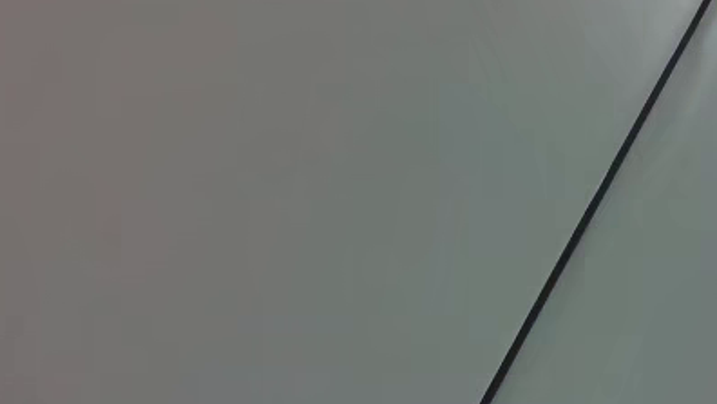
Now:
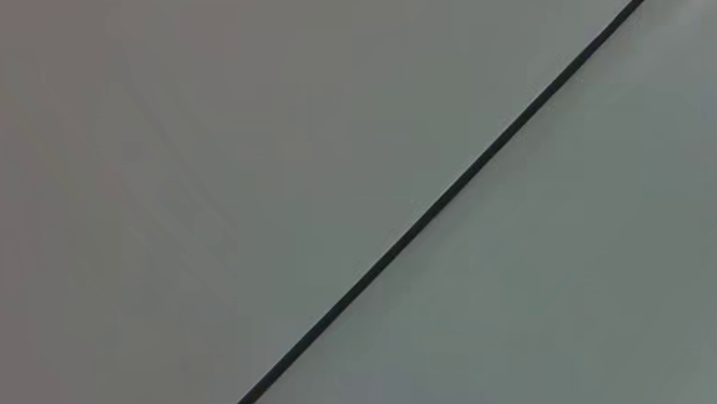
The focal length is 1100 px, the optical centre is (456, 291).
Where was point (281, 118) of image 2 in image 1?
[328, 354]
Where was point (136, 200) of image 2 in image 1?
out of view
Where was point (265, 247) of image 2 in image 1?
out of view
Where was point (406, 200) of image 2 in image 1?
[459, 395]
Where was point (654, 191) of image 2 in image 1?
[689, 319]
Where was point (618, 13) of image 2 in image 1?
[610, 165]
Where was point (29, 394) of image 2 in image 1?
out of view
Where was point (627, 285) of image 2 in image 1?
out of view
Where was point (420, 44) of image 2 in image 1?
[437, 249]
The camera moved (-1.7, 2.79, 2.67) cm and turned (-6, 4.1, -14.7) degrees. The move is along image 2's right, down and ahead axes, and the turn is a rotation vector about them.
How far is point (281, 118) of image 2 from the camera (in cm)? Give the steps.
Match in image 1: (328, 354)
Lens distortion: small
With the camera's turn undone = (328, 354) rotated by (6, -4.1, 14.7) degrees = (251, 195)
Parallax in y = 195 − 118 = 77 px
Pixels from centre = 195 − 291 = -96 px
Depth = (focal length × move down − pixels from centre × move ahead) / parallax = (1100 × 2.79 − (-96) × 2.67) / 77 = (3069 − (-256.32)) / 77 = 3325.32 / 77 = 43.2 cm
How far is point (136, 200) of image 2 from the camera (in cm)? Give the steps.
Match in image 1: out of view, so can't triangulate
Depth ≈ 40.6 cm
